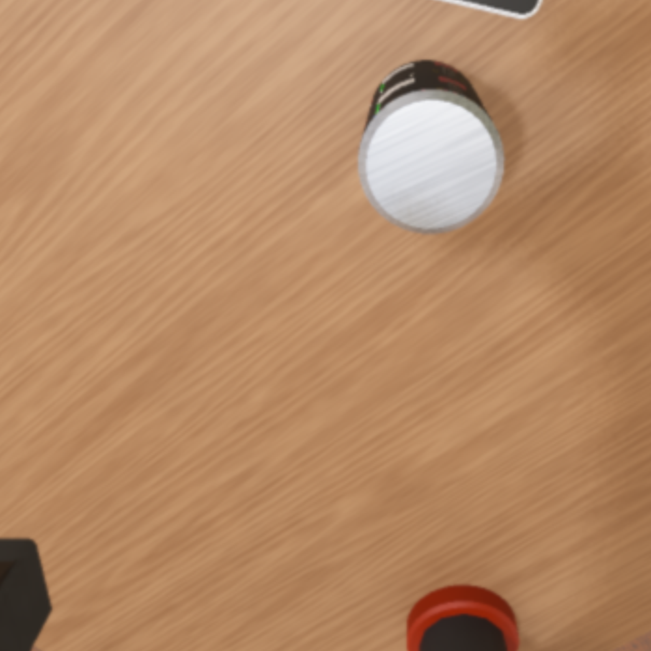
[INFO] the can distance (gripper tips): 24.8 cm.
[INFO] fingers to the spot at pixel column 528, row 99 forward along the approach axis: 36.8 cm.
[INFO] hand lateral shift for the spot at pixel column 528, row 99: Right: 8.0 cm.
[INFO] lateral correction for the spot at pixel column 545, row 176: Right.
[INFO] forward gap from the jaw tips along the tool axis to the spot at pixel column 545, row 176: 36.8 cm.
